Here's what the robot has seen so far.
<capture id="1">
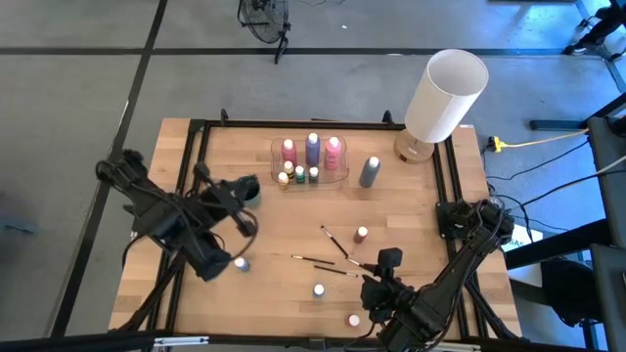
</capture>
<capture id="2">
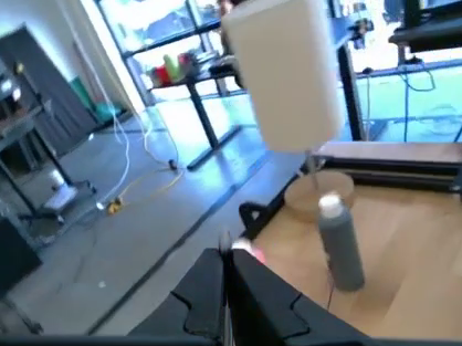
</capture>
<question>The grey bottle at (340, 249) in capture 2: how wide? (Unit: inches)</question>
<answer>1.9</answer>
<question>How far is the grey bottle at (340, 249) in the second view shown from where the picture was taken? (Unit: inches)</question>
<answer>20.3</answer>
